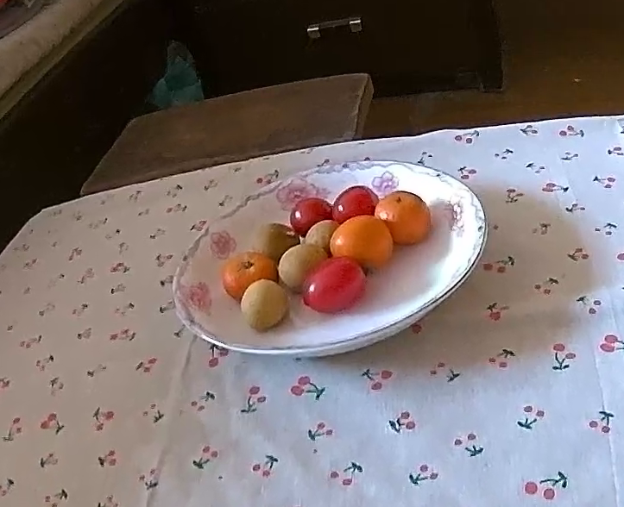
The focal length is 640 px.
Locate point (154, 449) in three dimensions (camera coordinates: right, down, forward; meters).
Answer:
(-0.084, 0.101, 0.323)

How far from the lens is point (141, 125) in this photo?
710mm

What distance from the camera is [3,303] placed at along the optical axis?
1.598 ft

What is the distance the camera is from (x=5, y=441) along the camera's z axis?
35.5 cm

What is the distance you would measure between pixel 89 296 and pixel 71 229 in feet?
0.42

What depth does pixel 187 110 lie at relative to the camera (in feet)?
2.30

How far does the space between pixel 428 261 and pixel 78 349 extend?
0.770 ft

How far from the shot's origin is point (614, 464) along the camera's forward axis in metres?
0.25

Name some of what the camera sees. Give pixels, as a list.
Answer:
- white flowered plate [420,288]

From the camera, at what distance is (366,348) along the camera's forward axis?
0.34m

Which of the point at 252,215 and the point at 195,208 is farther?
the point at 195,208

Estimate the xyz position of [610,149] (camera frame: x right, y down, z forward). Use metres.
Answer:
(0.219, -0.088, 0.443)

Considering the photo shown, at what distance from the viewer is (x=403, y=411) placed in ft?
0.98

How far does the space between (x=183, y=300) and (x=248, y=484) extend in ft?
0.40

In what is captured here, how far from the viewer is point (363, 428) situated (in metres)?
0.30

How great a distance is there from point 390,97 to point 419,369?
915 mm

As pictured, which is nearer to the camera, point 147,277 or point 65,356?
point 65,356

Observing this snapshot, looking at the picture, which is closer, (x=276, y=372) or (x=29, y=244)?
(x=276, y=372)
